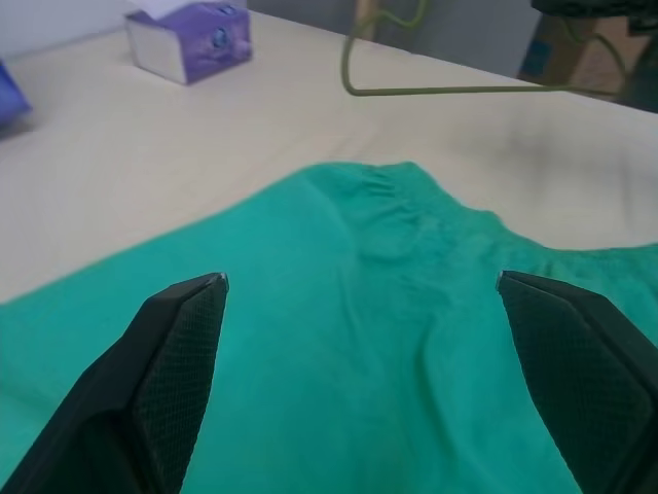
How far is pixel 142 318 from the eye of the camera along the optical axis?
0.07 metres

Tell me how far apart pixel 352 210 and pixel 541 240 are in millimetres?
144

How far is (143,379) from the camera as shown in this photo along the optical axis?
6.1 cm

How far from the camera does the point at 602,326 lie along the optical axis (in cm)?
6.9

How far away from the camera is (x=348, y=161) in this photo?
1.153 ft

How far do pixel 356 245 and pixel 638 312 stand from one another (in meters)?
0.17

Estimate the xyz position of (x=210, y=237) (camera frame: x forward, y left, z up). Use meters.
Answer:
(0.272, 0.080, 0.008)

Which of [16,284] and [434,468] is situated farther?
[16,284]

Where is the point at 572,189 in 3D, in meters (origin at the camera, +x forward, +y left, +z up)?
(0.353, -0.212, 0.052)

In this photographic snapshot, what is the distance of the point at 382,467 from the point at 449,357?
2.62 inches

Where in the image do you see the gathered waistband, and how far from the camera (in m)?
(396, 206), 0.298 m

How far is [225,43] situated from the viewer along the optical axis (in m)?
0.47

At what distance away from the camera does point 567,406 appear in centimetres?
7.6

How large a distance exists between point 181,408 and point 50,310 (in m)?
0.20

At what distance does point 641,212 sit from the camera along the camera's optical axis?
0.34m

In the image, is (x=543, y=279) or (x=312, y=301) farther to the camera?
(x=312, y=301)

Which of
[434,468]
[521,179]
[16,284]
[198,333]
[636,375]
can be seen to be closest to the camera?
[636,375]

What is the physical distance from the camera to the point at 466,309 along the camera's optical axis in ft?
0.78
